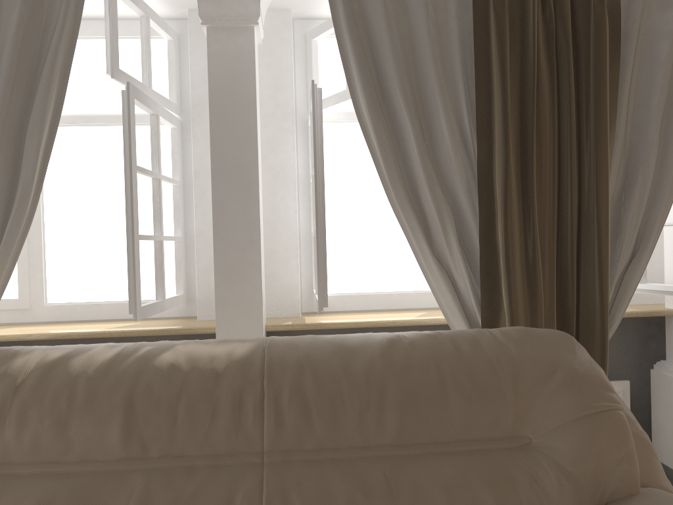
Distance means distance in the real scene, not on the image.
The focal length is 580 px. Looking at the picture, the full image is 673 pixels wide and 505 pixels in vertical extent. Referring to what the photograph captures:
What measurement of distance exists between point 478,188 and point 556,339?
0.71 metres

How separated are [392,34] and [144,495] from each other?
169cm

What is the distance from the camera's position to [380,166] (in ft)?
7.12

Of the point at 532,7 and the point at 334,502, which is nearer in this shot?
the point at 334,502

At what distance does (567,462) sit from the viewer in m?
1.34

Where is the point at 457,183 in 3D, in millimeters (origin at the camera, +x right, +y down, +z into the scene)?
(450, -255, 2164)

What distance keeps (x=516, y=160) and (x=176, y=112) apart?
65.1 inches

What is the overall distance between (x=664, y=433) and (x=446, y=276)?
1508mm

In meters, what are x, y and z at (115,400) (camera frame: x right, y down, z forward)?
(-0.52, 0.35, 1.37)

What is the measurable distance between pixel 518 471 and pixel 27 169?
6.06 feet

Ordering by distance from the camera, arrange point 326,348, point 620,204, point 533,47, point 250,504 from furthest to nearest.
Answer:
point 620,204
point 533,47
point 326,348
point 250,504

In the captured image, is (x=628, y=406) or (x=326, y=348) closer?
(x=326, y=348)

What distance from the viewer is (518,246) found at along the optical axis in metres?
2.07

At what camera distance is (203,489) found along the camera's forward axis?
4.23 ft

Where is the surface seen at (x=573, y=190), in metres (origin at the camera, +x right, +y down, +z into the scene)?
(0.86, -0.23, 2.12)

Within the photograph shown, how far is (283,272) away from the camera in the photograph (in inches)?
112

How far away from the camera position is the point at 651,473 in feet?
4.81

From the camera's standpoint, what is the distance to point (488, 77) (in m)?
2.11

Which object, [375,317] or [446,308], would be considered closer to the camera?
[446,308]

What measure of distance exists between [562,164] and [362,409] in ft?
4.24

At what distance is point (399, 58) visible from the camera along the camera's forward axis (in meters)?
2.12

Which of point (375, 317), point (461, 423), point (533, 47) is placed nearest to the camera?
point (461, 423)

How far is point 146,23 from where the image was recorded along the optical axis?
2553 mm
